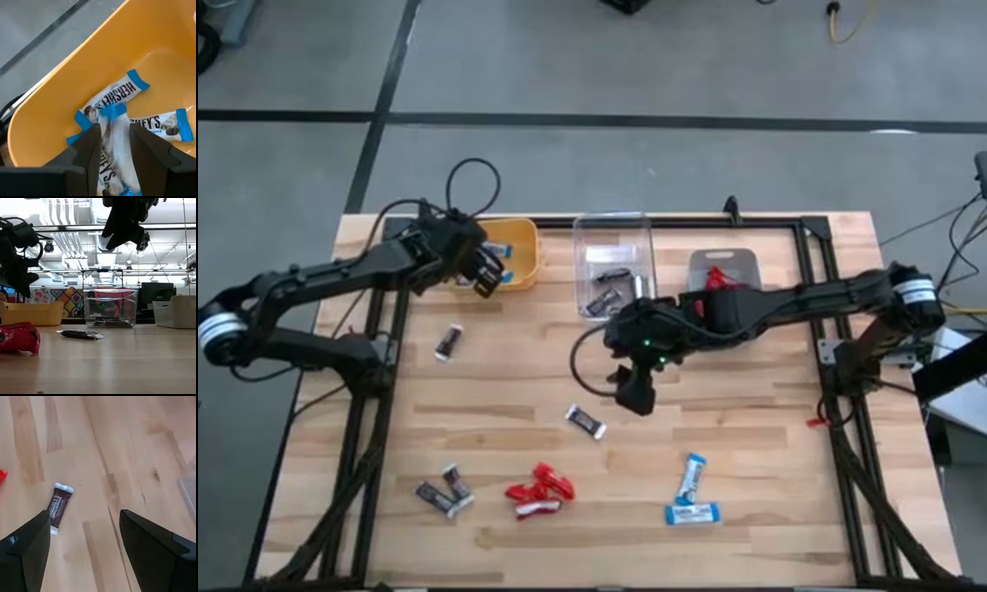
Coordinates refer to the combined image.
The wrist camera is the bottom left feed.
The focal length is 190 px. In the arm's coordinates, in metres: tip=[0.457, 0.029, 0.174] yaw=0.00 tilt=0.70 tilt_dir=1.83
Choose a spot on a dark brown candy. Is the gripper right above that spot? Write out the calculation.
Dark brown candy: at (57, 507)
Where the gripper would land: (105, 537)
Gap right in the image ~ -0.071 m
Gap up in the image ~ 0.043 m
Image right, in the arm's axes = (cos(yaw), sin(yaw)) = (cos(0.00), sin(0.00)) = (1.000, 0.000)
Image up, in the arm's axes = (-sin(yaw), cos(yaw)) = (0.000, 1.000)
Move = gap right * image right + gap up * image up = -0.071 * (1.000, 0.000) + 0.043 * (0.000, 1.000) = (-0.071, 0.043) m
Goal = tip + move = (0.457, 0.029) + (-0.071, 0.043) = (0.386, 0.072) m
Length of the move = sqrt((-0.071)**2 + 0.043**2) = 0.083 m
Lined up (within 0.02 m)? 0.083 >= 0.02, so no
